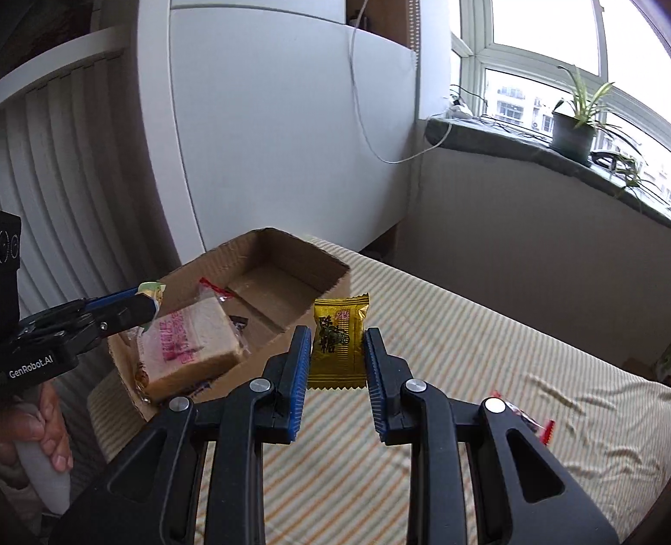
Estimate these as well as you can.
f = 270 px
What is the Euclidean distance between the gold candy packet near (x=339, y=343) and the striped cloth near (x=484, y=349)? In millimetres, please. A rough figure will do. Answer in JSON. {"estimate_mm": 233}
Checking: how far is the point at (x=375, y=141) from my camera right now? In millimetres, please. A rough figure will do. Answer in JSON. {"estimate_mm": 527}
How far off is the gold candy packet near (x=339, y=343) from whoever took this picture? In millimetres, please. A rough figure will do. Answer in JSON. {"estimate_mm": 115}
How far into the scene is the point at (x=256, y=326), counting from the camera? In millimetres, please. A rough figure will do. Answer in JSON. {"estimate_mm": 295}
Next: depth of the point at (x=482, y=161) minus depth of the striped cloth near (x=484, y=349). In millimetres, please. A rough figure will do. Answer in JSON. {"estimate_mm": 293}
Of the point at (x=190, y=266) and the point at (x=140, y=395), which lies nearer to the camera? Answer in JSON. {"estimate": "point at (x=140, y=395)"}
